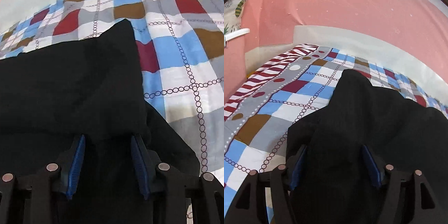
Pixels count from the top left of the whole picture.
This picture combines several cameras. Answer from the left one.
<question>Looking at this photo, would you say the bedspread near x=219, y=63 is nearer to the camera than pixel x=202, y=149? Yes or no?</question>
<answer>no</answer>
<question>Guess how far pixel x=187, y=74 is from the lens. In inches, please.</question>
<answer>That's 7.4 in.</answer>
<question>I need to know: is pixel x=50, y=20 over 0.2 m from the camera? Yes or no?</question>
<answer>yes</answer>
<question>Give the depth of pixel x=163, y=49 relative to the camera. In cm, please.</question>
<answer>That's 21.8 cm.</answer>
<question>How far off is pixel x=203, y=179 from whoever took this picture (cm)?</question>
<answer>I'd say 6.5 cm.</answer>
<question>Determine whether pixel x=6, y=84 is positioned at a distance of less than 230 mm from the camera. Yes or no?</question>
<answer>yes</answer>
